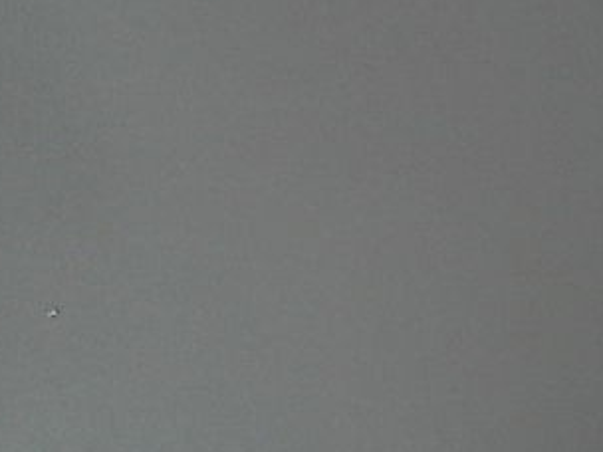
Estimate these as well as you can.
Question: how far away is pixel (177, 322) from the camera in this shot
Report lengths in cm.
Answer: That's 35.7 centimeters.

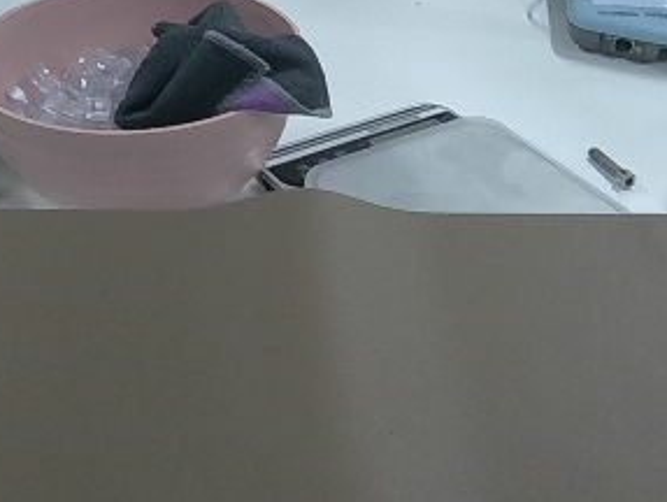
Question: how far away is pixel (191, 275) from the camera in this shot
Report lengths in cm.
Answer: That's 44.4 centimeters.

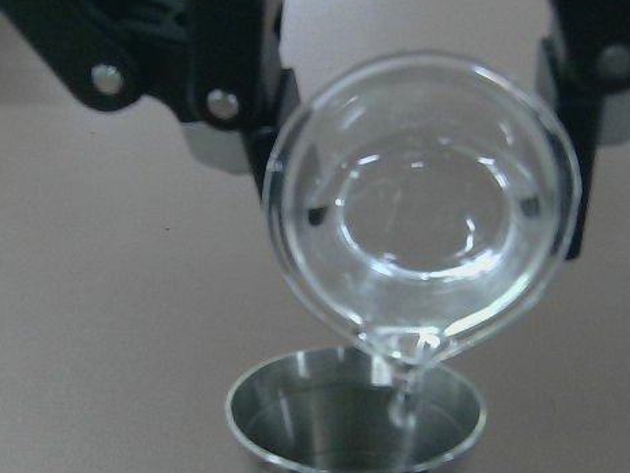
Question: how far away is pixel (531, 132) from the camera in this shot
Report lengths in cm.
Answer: That's 11.7 centimeters.

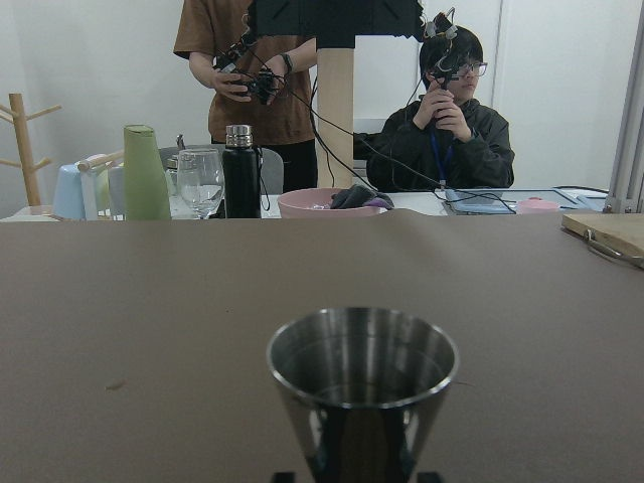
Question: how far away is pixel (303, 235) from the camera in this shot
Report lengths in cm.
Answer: That's 61.8 centimeters.

